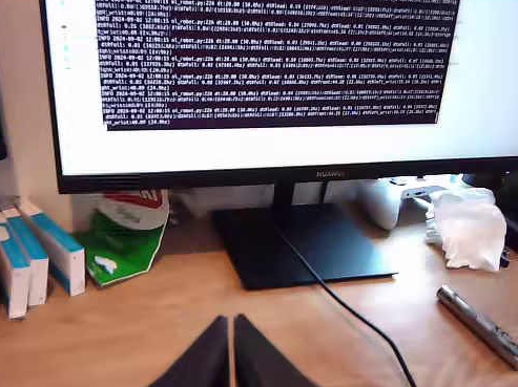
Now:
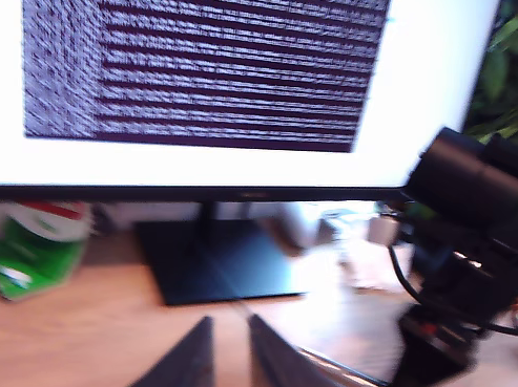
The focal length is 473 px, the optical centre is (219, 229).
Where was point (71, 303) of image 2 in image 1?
[155, 288]
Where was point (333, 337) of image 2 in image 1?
[424, 319]
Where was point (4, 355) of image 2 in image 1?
[97, 335]
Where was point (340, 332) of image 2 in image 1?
[432, 314]
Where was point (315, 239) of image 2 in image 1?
[400, 220]
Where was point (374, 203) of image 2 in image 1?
[462, 177]
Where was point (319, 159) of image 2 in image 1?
[401, 132]
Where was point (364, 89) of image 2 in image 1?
[447, 53]
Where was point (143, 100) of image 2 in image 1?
[213, 85]
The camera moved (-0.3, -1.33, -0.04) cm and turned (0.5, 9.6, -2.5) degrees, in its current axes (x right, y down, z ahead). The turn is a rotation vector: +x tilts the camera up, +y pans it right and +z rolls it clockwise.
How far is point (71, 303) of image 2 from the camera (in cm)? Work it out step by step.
In image 1: (155, 288)
Lens distortion: small
Without the rotation = (155, 288) rotated by (-0.5, -9.6, 2.5) degrees = (69, 290)
Shift in y = 290 - 303 = -13 px
Pixels from centre = 290 - 229 = 61 px
Depth = (focal length × move down - pixels from centre × move ahead) / shift = (473 × (-1.33) - 61 × (-0.04)) / (-13) = (-629.09 - (-2.44)) / (-13) = -626.65 / (-13) = 48.2 cm
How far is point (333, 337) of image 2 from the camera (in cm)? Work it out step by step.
In image 1: (424, 319)
Lens distortion: small
Without the rotation = (424, 319) rotated by (-0.5, -9.6, 2.5) degrees = (332, 325)
Shift in y = 325 - 337 = -12 px
Pixels from centre = 325 - 229 = 96 px
Depth = (focal length × move down - pixels from centre × move ahead) / shift = (473 × (-1.33) - 96 × (-0.04)) / (-12) = (-629.09 - (-3.84)) / (-12) = -625.25 / (-12) = 52.1 cm
